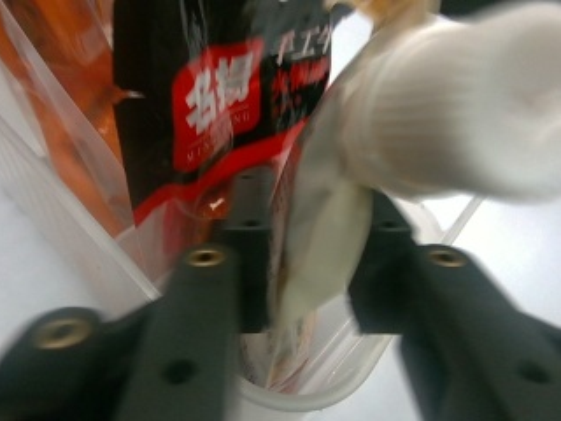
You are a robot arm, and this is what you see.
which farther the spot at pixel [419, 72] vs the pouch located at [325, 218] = the pouch located at [325, 218]
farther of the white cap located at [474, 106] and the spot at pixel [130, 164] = the spot at pixel [130, 164]
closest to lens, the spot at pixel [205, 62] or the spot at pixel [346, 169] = the spot at pixel [346, 169]
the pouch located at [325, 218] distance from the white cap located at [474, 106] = 4 cm
